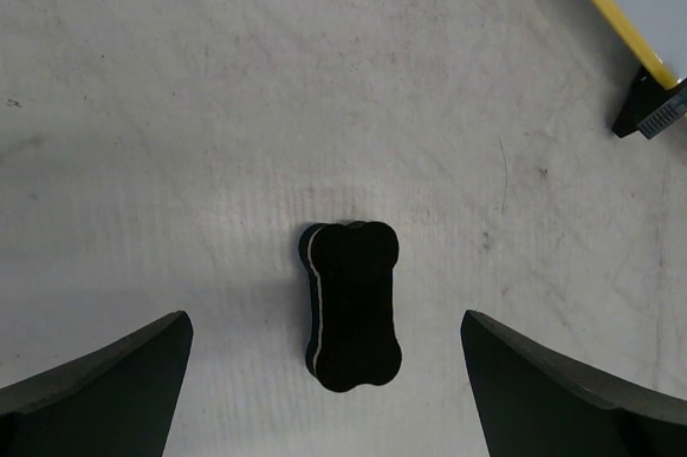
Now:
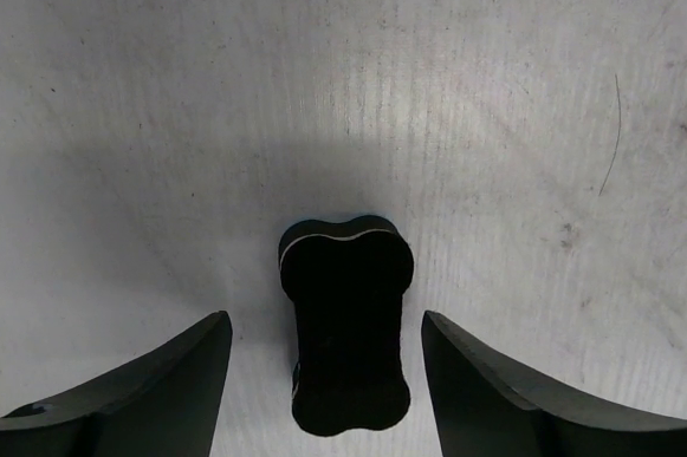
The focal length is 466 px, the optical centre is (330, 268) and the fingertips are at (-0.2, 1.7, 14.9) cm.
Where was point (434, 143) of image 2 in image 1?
[399, 174]
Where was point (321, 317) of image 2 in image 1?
[338, 285]
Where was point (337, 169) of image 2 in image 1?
[338, 188]
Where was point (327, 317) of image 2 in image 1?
[343, 285]
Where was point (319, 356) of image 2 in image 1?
[337, 317]
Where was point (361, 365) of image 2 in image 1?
[366, 326]
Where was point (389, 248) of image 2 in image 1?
[383, 234]
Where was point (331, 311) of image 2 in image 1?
[346, 281]
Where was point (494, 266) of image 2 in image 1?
[443, 262]
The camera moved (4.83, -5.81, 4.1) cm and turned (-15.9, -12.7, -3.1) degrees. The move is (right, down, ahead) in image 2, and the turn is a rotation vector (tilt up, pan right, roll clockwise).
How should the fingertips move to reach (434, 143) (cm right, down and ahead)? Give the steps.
Same point in image 1: (399, 174)
Lens distortion: small
Without the rotation = (399, 174) rotated by (15.9, 12.7, 3.1) degrees = (534, 23)
Disparity in y = 23 − 143 = -120 px
Pixels from centre = 23 − 268 = -245 px
Depth = (focal length × move down − pixels from centre × move ahead) / disparity = (466 × (-5.81) − (-245) × 4.1) / (-120) = (-2707.46 − (-1004.5)) / (-120) = -1702.96 / (-120) = 14.2 cm
Right of the camera = (x − centre x) × depth / focal length = (434 − 330) × 14.2 / 466 = 3.2 cm
Down from the camera = (y − centre y) × depth / focal length = (143 − 268) × 14.2 / 466 = -3.8 cm
From the fingertips = (right, down, depth) − fingertips = (3.2, -3.8, 14.2) − (-0.2, 1.7, 14.9) = (3.4, -5.5, -0.7) cm
Between the fingers? no
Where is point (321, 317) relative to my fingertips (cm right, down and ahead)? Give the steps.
Same point in image 1: (338, 285)
Lens distortion: small
Without the rotation = (338, 285) rotated by (15.9, 12.7, 3.1) degrees = (449, 155)
Disparity in y = 155 − 317 = -162 px
Pixels from centre = 155 − 268 = -113 px
Depth = (focal length × move down − pixels from centre × move ahead) / disparity = (466 × (-5.81) − (-113) × 4.1) / (-162) = (-2707.46 − (-463.3)) / (-162) = -2244.16 / (-162) = 13.9 cm
Right of the camera = (x − centre x) × depth / focal length = (321 − 330) × 13.9 / 466 = -0.3 cm
Down from the camera = (y − centre y) × depth / focal length = (317 − 268) × 13.9 / 466 = 1.5 cm
From the fingertips = (right, down, depth) − fingertips = (-0.3, 1.5, 13.9) − (-0.2, 1.7, 14.9) = (-0.1, -0.2, -1.0) cm
Between the fingers? yes
